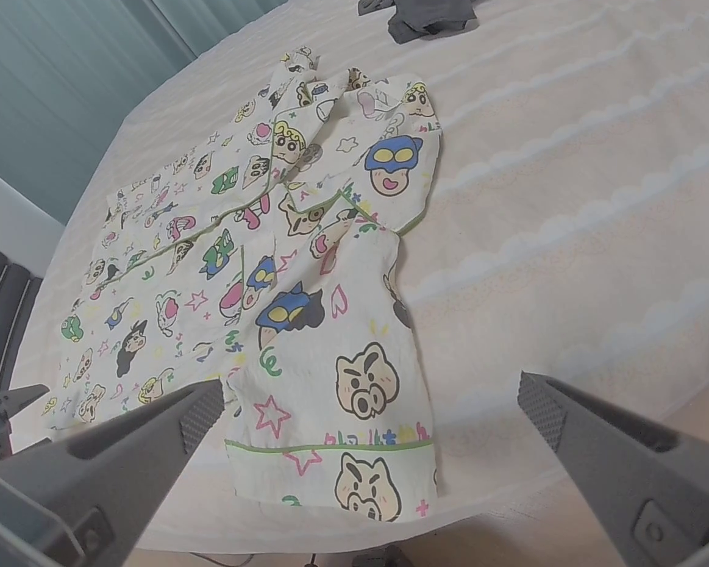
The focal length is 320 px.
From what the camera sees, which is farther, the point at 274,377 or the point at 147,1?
the point at 147,1

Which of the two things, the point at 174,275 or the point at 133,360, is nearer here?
the point at 133,360

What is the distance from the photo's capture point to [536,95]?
9.05 inches

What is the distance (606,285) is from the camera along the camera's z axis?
0.508 ft

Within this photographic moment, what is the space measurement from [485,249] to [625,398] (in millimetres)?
122

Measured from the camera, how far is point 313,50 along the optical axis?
0.49 m

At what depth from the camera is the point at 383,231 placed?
21.7 centimetres

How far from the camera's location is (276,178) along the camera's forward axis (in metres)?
0.30

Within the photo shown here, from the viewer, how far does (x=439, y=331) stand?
0.19 metres

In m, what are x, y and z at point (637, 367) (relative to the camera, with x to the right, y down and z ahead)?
(0.153, 0.053, 0.137)

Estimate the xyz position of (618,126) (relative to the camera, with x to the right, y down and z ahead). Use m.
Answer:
(0.212, -0.115, 0.183)

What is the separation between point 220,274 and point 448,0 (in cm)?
42.3

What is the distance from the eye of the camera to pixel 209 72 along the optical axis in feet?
2.50

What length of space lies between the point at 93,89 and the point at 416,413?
2.06 meters

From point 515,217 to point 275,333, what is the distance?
187mm

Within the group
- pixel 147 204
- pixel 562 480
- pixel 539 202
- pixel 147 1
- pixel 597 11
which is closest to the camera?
pixel 562 480

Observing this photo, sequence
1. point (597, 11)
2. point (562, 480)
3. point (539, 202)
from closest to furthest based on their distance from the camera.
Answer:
point (562, 480), point (539, 202), point (597, 11)

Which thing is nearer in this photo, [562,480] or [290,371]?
[562,480]

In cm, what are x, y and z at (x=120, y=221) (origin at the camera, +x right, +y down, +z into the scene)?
(-42.5, -9.7, 48.7)

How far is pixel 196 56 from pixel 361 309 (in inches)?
67.66

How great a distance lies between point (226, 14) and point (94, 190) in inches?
41.39

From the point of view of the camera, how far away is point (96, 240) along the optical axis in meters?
0.51

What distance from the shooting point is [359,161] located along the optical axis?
0.773ft
